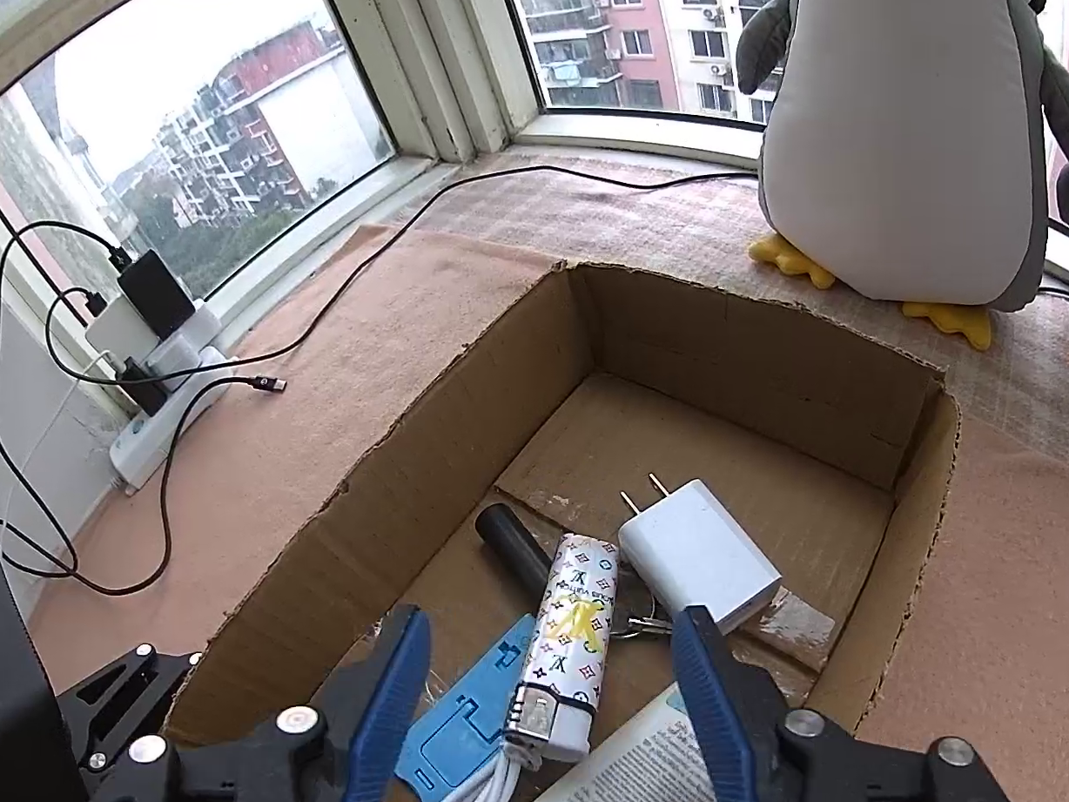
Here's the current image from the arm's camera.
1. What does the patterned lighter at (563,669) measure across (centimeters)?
2.4 centimeters.
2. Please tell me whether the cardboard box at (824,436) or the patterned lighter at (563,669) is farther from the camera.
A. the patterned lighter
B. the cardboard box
B
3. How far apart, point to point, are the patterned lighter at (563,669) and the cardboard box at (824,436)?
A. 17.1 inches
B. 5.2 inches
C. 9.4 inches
B
